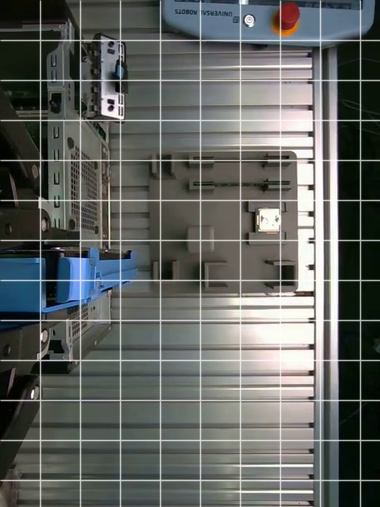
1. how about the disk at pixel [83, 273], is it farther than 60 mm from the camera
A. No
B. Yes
B
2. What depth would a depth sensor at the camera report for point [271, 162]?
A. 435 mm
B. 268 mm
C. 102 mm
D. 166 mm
A
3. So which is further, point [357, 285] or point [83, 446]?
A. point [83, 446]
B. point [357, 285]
B
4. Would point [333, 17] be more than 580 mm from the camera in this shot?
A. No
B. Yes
A
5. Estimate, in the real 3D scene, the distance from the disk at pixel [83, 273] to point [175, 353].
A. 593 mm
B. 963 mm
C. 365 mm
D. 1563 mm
C
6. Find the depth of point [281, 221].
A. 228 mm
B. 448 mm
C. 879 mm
B
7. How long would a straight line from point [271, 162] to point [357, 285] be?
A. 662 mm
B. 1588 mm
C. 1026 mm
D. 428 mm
C
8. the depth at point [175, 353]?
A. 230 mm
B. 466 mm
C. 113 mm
B
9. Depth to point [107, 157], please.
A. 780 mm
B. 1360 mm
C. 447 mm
C
